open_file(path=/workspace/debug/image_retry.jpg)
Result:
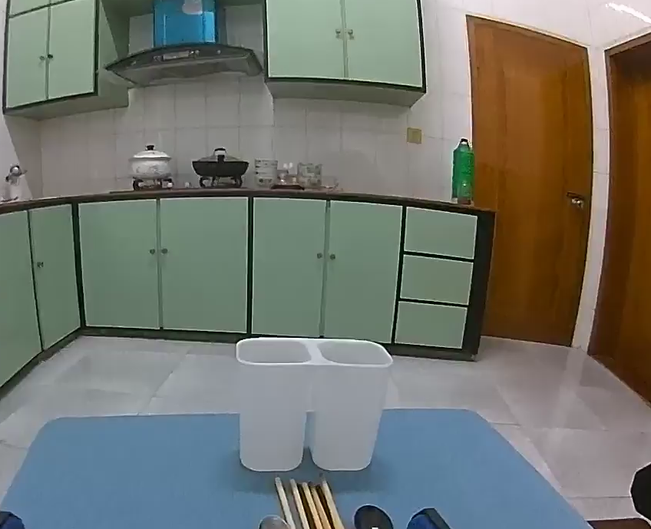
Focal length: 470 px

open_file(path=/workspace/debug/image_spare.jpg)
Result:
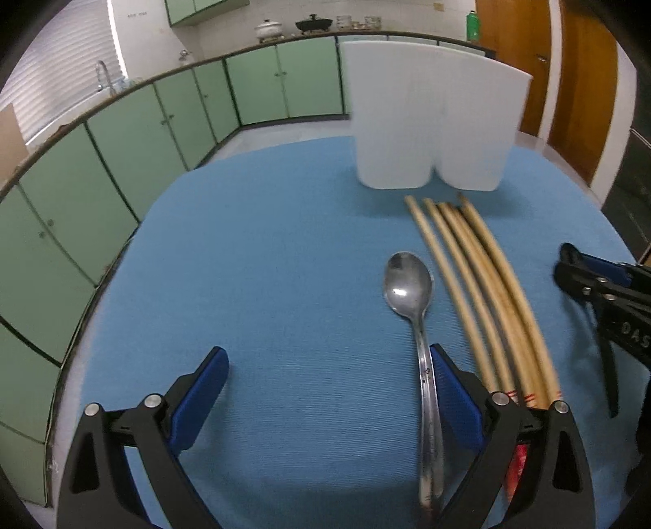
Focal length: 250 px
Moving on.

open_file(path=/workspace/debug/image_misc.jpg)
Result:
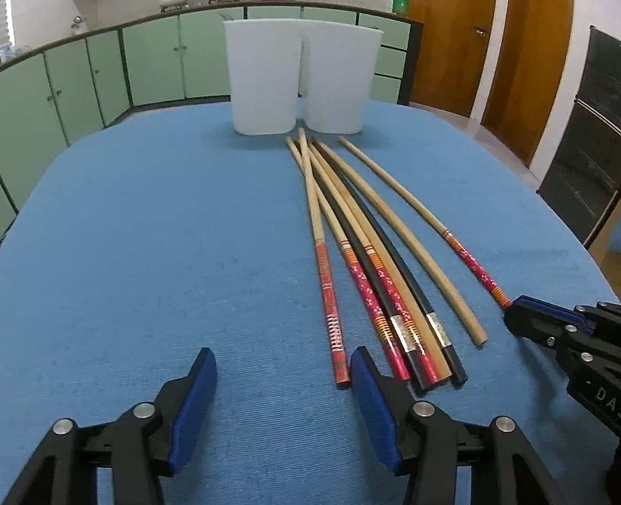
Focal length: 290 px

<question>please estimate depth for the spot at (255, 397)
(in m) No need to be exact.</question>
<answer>0.1 meters</answer>
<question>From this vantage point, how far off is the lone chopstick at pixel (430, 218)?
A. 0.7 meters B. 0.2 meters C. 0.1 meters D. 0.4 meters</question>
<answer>B</answer>
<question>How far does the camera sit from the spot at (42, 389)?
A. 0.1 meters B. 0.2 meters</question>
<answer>A</answer>
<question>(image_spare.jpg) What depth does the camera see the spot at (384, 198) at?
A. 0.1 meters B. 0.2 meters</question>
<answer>B</answer>
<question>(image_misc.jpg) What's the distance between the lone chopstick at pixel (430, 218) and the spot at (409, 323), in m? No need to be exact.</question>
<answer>0.1 meters</answer>
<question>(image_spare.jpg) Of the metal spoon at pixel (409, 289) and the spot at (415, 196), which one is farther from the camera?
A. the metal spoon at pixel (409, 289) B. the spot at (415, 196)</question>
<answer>B</answer>
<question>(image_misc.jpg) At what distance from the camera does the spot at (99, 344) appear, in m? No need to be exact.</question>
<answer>0.1 meters</answer>
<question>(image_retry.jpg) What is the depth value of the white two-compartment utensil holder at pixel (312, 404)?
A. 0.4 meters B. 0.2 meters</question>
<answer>A</answer>
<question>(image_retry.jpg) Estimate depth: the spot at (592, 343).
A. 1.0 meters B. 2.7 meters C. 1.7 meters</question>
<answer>B</answer>
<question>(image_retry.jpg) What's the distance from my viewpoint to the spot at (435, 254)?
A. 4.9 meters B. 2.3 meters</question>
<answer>B</answer>
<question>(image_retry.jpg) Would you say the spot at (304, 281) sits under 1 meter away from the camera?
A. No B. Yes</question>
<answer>A</answer>
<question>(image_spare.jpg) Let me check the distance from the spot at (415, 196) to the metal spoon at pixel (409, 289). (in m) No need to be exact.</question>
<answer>0.1 meters</answer>
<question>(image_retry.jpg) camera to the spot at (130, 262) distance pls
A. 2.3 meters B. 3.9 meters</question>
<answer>A</answer>
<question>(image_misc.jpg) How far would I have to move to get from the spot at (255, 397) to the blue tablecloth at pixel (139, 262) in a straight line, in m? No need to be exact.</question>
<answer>0.1 meters</answer>
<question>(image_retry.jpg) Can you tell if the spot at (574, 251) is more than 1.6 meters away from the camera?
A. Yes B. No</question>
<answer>A</answer>
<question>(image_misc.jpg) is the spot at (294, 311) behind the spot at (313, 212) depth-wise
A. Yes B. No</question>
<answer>B</answer>
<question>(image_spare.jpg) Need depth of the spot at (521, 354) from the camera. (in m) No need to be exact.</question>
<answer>0.1 meters</answer>
